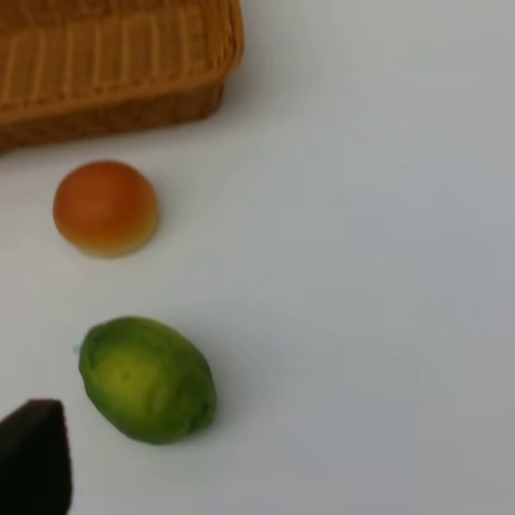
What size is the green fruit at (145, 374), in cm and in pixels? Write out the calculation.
Real size ≈ 7.1 cm
Edges: (127, 318), (168, 442)
Size in the image = √((168 − 127)² + (442 − 318)²) = 131 px
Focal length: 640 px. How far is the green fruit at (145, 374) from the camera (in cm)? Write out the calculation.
Depth = focal length × real size / size in the image = 640 × 7.1 / 131 = 34.7 cm
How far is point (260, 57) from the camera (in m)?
0.534
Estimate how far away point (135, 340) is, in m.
0.339
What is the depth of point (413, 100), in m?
0.485
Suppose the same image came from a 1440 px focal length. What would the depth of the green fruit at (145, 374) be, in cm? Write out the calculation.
Depth = focal length × real size / size in the image = 1440 × 7.1 / 131 = 78.0 cm
